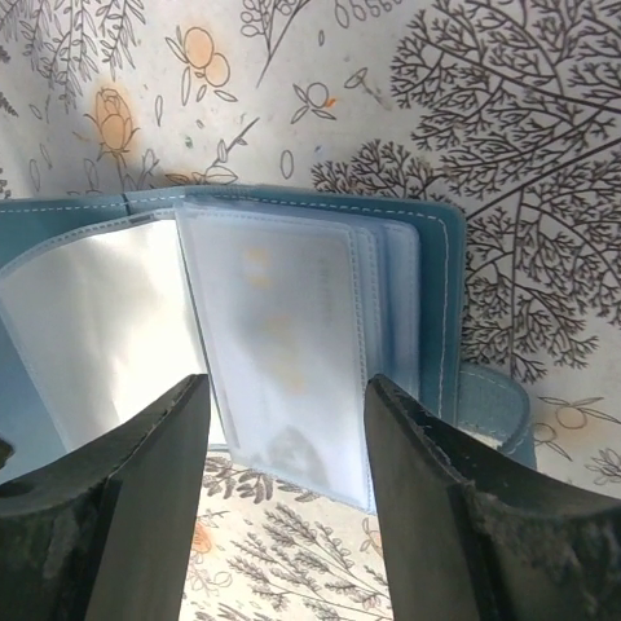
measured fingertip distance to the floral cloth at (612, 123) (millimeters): 94
